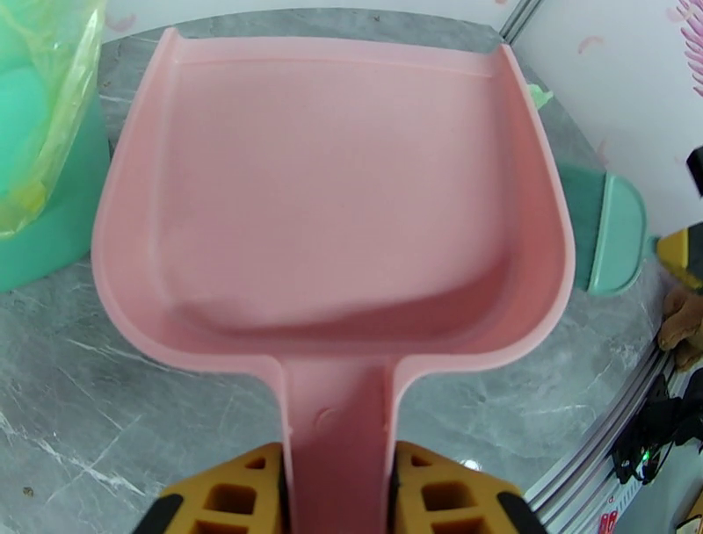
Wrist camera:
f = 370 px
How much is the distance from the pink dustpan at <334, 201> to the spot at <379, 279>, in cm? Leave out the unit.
2.9
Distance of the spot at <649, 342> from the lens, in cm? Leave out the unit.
41.0
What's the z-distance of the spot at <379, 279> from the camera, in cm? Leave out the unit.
11.6
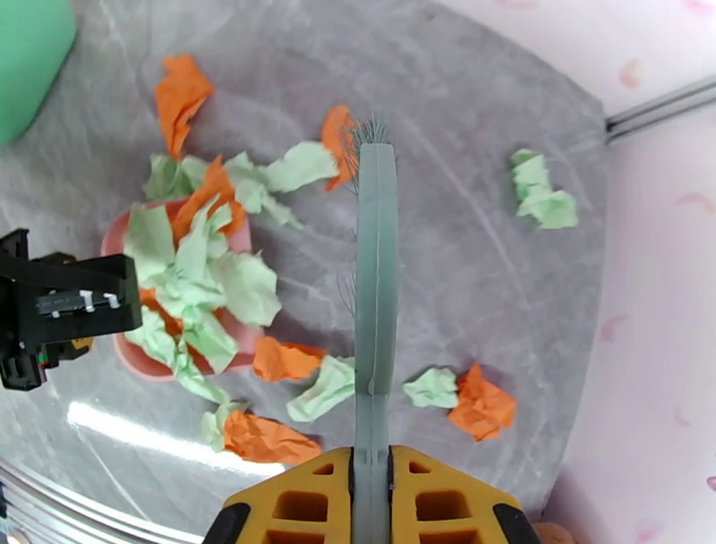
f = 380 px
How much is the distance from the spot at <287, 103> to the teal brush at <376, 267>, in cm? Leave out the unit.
32.0
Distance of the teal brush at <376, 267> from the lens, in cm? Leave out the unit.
8.4
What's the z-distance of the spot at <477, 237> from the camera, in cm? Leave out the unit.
39.8
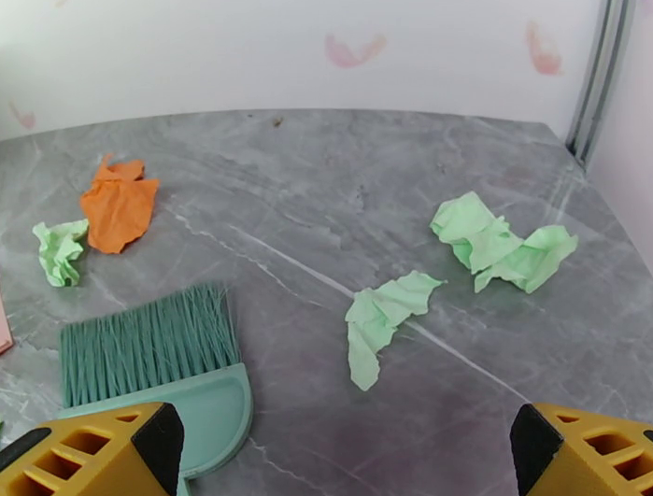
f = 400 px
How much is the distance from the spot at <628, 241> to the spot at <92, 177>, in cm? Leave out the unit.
52.5
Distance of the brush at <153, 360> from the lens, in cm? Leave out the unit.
20.3
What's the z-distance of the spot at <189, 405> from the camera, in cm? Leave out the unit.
18.6
